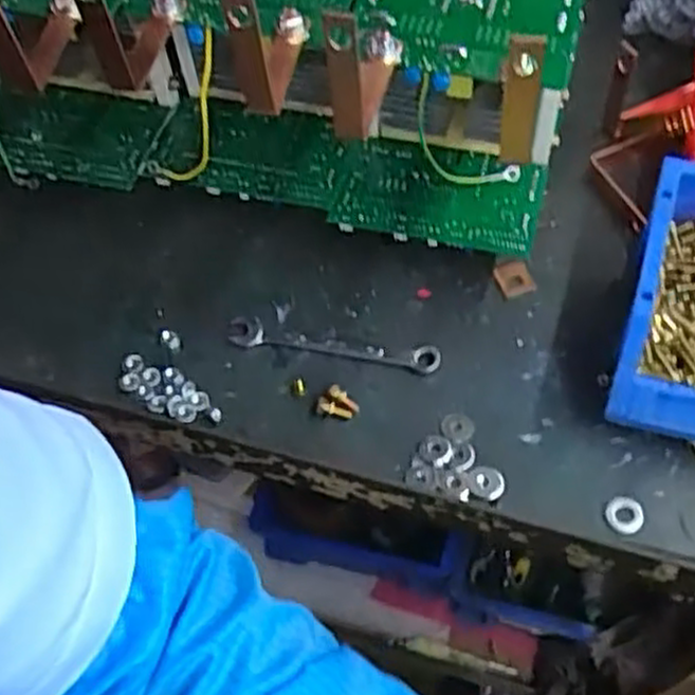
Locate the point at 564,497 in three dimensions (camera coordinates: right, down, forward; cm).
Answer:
(12.1, 8.4, 44.9)

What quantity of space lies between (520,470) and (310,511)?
0.339m

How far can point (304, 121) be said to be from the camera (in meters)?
0.565

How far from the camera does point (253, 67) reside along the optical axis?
43.9cm

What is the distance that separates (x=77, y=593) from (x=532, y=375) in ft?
0.975

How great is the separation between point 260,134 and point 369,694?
14.65 inches

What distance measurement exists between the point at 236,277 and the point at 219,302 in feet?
0.063

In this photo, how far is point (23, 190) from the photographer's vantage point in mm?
558

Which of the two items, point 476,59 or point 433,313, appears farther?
point 433,313

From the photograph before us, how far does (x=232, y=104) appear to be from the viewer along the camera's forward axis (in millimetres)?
563

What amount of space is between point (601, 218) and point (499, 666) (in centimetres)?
44.8

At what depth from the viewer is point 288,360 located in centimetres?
51.0

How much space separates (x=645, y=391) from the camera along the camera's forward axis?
43.6cm

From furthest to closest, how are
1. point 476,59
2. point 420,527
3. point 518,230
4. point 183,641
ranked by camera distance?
point 420,527, point 518,230, point 476,59, point 183,641

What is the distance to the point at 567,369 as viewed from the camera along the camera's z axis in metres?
0.490

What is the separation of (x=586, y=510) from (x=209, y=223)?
0.292m

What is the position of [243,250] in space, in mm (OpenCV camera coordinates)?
(-65, -61, 539)

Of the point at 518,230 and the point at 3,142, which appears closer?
the point at 518,230

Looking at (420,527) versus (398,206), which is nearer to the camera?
(398,206)

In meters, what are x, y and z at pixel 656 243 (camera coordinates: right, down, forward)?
(0.170, -0.056, 0.450)

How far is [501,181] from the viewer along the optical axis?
518 mm

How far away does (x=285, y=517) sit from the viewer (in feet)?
2.553

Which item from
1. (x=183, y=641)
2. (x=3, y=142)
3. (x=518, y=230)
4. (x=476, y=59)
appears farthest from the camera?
(x=3, y=142)
